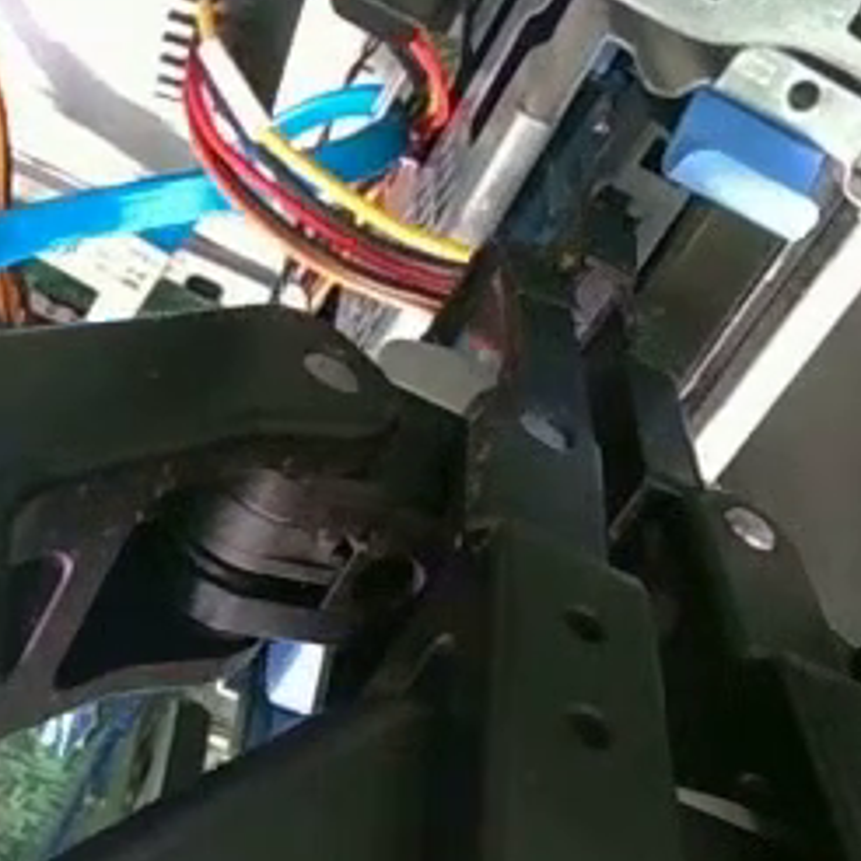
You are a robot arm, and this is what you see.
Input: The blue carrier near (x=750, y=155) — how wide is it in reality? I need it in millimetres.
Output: Roughly 10 mm.
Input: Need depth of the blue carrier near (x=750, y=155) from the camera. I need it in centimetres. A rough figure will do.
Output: Roughly 14 cm.
